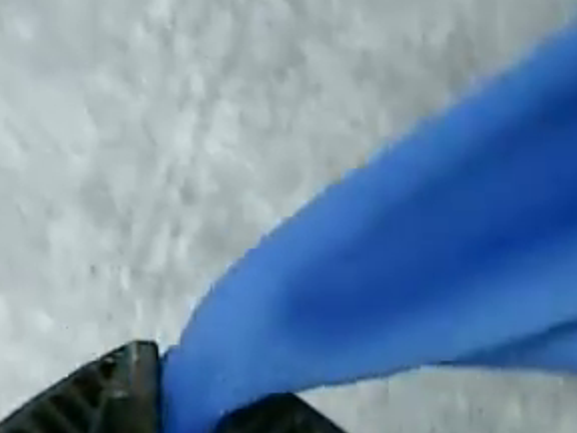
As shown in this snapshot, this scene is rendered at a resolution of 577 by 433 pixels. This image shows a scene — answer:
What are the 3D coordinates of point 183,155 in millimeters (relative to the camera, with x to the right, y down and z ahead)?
(-25, -15, 218)

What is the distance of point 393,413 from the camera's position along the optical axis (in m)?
0.232

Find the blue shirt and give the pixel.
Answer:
(549, 255)

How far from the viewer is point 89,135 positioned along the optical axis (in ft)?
0.710

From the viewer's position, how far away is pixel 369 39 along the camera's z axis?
214 mm

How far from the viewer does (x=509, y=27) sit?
0.214 meters

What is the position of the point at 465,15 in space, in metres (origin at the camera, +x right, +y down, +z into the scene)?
(0.040, -0.046, 0.213)

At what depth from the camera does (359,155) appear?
22.0 cm

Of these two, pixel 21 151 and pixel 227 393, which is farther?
pixel 21 151

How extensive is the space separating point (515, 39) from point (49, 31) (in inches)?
4.25

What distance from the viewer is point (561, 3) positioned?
0.703ft

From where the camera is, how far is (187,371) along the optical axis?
0.402 ft

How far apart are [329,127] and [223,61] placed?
0.097ft

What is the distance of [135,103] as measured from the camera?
0.215 meters

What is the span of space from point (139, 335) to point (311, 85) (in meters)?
0.076

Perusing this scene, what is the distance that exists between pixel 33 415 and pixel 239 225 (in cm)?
11.6
